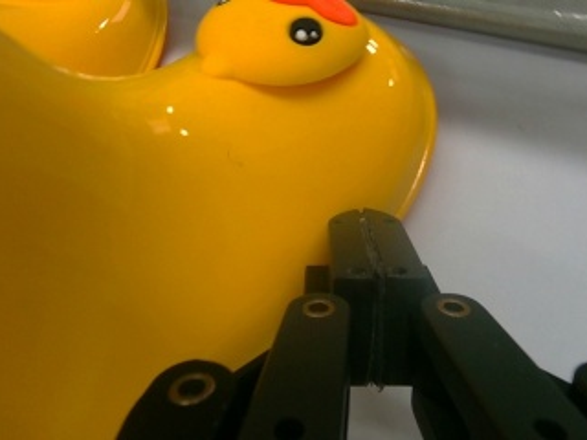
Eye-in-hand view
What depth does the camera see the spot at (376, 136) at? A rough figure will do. About 120 millimetres.
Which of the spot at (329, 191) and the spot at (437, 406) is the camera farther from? The spot at (329, 191).
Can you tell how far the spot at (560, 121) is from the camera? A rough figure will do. About 126 millimetres.
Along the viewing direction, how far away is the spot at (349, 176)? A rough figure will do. About 119 millimetres.
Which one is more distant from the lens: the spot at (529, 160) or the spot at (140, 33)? The spot at (140, 33).
